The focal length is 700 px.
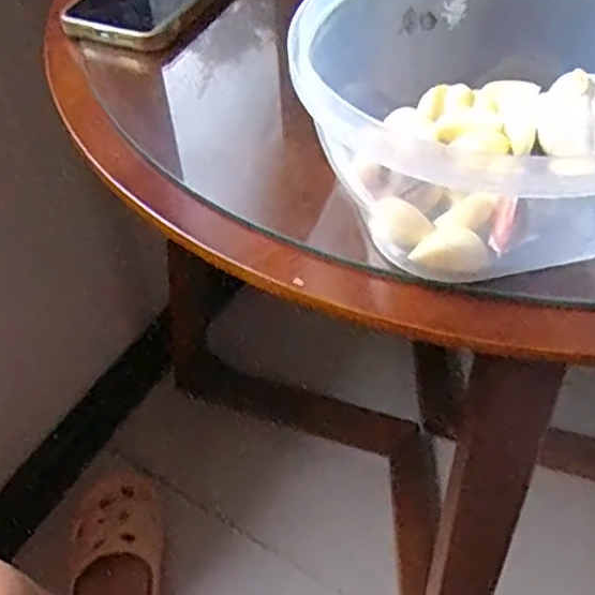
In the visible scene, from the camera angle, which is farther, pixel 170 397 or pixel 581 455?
pixel 170 397

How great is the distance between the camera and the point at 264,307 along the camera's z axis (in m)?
0.960

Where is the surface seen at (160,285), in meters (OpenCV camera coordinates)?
(-0.181, -0.015, 0.918)

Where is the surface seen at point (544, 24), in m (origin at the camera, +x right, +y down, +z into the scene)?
(0.118, -0.131, 0.340)

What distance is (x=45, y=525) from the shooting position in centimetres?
83.1

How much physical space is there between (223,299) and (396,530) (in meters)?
0.374

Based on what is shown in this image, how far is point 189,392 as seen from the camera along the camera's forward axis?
0.960 meters

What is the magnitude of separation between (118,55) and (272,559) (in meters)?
0.646

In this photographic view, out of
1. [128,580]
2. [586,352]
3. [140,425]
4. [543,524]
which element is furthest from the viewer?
[140,425]

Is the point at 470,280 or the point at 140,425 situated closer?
the point at 470,280

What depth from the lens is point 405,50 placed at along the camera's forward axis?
337 millimetres

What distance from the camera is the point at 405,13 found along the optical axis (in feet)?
1.057

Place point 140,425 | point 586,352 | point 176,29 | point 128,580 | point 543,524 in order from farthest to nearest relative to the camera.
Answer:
point 140,425 → point 543,524 → point 128,580 → point 176,29 → point 586,352

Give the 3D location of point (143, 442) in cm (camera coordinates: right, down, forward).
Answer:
(-20.8, 19.5, 94.2)

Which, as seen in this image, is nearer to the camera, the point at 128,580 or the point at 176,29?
the point at 176,29

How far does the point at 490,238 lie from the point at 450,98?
83 mm

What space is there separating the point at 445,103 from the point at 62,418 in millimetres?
695

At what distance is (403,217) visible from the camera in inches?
11.25

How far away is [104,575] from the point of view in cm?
74.1

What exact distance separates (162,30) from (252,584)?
0.668 meters

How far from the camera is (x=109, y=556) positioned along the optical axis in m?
0.752

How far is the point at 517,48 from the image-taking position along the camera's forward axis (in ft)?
1.150

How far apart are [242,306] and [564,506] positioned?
468mm
